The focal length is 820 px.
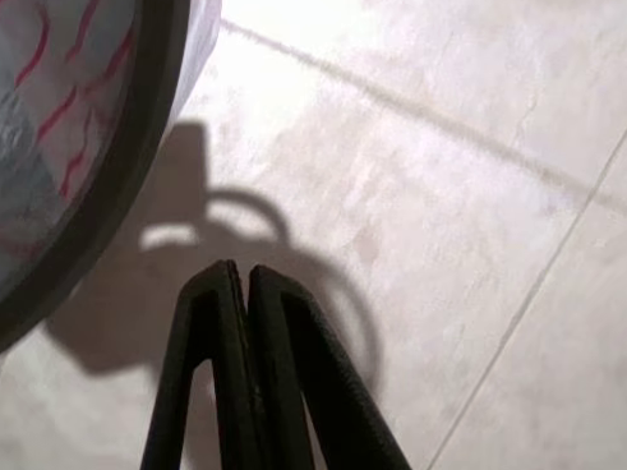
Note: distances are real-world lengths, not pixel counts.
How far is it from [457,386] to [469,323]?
1.83 inches

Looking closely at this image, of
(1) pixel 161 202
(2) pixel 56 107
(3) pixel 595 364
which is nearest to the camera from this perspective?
(2) pixel 56 107

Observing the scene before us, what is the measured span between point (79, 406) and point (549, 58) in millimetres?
366

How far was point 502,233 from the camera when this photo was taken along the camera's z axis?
0.554 m

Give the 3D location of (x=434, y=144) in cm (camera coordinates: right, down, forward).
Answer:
(7.1, -5.4, 52.8)

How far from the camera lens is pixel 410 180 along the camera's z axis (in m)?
0.531

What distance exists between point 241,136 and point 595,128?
0.219m

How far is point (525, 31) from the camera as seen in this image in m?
0.520

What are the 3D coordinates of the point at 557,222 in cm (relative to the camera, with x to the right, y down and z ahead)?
(15.2, -0.6, 55.8)

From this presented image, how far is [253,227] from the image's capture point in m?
0.519

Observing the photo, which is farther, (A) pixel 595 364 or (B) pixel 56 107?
(A) pixel 595 364

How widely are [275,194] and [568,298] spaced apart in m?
0.213

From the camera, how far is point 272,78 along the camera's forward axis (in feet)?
1.627

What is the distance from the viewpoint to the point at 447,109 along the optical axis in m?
0.524

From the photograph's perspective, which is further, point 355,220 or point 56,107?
point 355,220

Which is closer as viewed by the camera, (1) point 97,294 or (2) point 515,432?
(1) point 97,294

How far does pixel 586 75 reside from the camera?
1.755ft

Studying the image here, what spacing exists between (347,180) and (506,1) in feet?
0.442

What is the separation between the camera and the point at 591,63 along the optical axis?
0.533m

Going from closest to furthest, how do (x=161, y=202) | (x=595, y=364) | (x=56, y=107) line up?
1. (x=56, y=107)
2. (x=161, y=202)
3. (x=595, y=364)

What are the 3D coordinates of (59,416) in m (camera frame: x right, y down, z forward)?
(-0.172, 0.122, 0.525)

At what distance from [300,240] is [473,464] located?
0.215 m

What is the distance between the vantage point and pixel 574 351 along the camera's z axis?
0.588 metres
